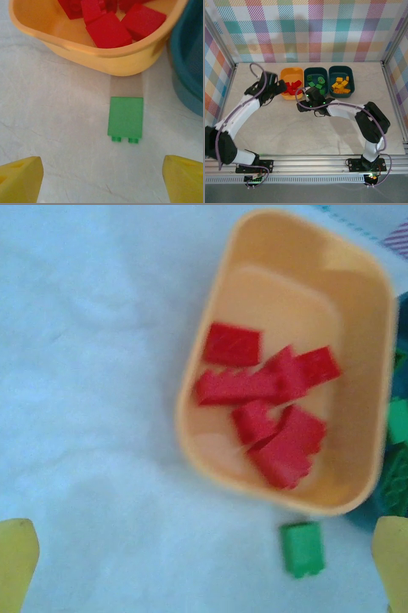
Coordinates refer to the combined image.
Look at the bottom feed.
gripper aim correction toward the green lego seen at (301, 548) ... 0.08 m right / 0.16 m down
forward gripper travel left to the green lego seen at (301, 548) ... 0.13 m
